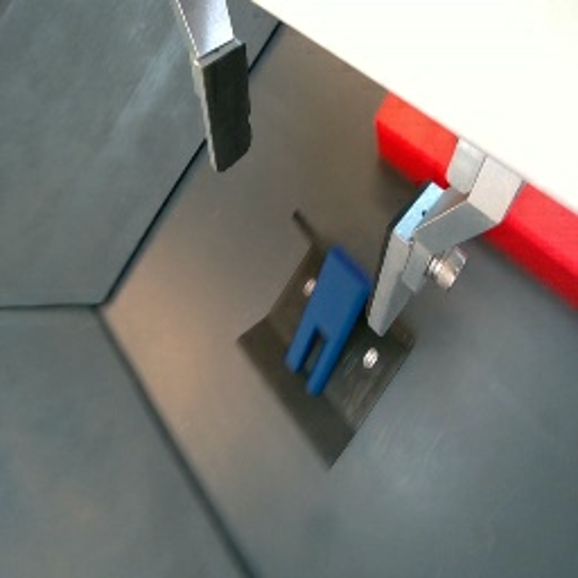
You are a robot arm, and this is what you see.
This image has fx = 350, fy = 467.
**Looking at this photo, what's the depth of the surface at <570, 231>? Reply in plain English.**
It's roughly 0.244 meters from the lens.

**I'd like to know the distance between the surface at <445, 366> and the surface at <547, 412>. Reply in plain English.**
My estimate is 0.077 meters.

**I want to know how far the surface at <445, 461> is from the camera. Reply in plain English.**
Looks like 0.294 meters.

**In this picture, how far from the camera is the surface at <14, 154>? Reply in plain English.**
About 0.371 meters.

